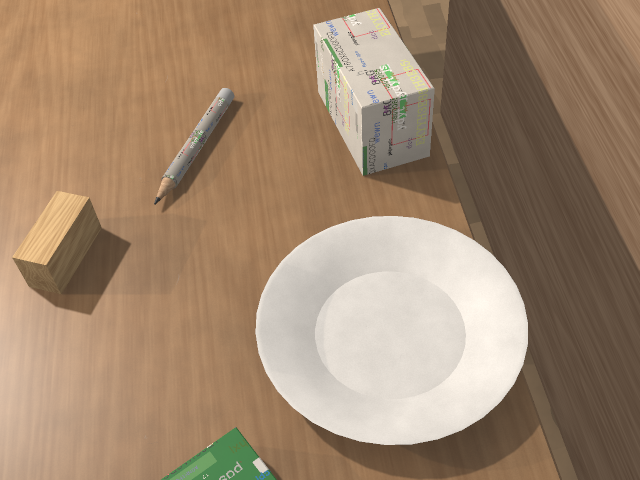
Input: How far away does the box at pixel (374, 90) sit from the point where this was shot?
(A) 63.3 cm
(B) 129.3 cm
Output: A
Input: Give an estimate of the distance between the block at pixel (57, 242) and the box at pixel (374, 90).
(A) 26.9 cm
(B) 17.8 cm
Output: A
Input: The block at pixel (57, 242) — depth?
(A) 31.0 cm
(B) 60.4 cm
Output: B
